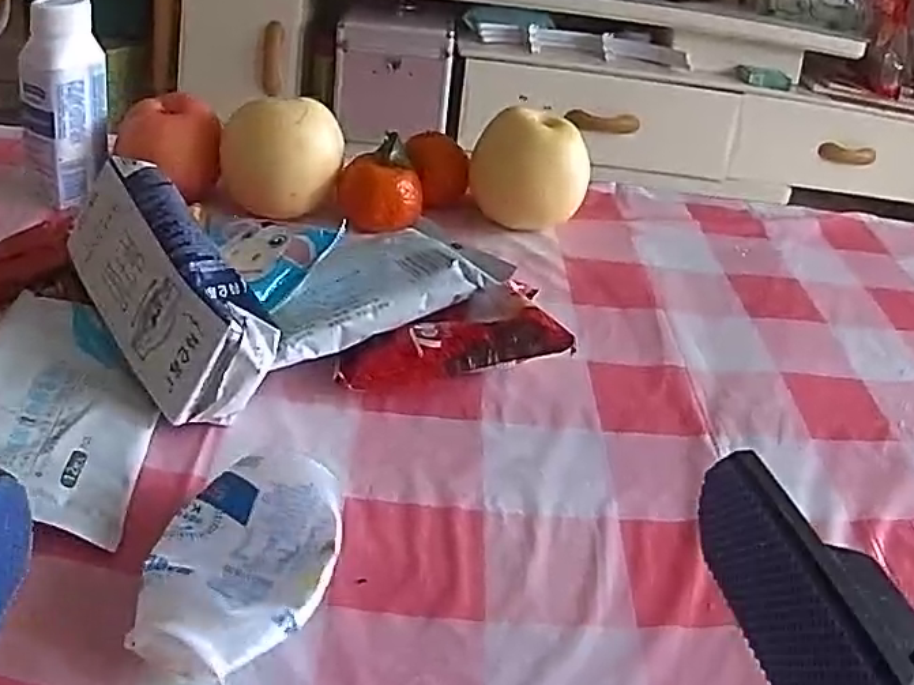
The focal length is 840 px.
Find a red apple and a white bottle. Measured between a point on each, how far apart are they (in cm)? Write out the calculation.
Red apple: at (173, 128), depth ≈ 51.4 cm
White bottle: at (60, 60), depth ≈ 48.6 cm
Difference in the image plane ≈ 8.0 cm
Depth difference = 51.4 − 48.6 = 2.8 cm
Total distance = √(difference in the image plane² + depth difference²) = √(8.0² + 2.8²) = 8.5 cm
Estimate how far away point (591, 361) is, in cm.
40.9
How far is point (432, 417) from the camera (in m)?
0.365
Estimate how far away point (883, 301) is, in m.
0.477
